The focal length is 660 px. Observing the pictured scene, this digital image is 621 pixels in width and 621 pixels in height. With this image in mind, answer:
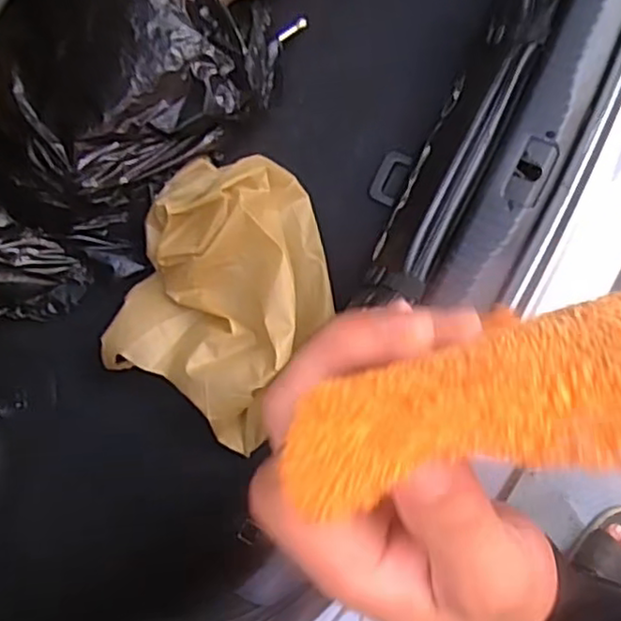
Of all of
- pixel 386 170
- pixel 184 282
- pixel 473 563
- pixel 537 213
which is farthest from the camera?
pixel 386 170

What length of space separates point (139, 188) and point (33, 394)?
12.10 inches

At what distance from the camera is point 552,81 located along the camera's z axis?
67.5 centimetres

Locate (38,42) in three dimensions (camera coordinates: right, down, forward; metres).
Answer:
(-0.291, -0.288, 0.769)

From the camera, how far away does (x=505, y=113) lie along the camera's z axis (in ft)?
2.280

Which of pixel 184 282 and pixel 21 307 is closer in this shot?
pixel 184 282

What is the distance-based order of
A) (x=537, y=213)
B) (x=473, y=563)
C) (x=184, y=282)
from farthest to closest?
1. (x=184, y=282)
2. (x=537, y=213)
3. (x=473, y=563)

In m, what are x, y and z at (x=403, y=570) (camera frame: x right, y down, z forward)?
(0.027, 0.076, 0.186)

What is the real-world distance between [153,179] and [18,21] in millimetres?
216

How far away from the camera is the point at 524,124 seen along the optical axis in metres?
0.679

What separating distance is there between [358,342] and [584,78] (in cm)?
60.5

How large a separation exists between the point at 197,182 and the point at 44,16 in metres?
0.232

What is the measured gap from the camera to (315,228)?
840 millimetres

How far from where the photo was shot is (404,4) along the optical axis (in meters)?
0.950

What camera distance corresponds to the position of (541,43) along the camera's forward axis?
0.695 meters

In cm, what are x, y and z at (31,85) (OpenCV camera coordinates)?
(-30.8, -24.8, 78.8)

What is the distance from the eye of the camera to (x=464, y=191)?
69.2 cm

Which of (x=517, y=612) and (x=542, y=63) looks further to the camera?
(x=542, y=63)

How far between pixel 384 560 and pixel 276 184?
0.656m

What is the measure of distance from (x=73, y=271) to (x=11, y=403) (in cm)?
19.3

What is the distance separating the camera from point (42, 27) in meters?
0.761

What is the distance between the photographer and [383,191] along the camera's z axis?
875 millimetres

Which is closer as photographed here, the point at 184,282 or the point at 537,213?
the point at 537,213
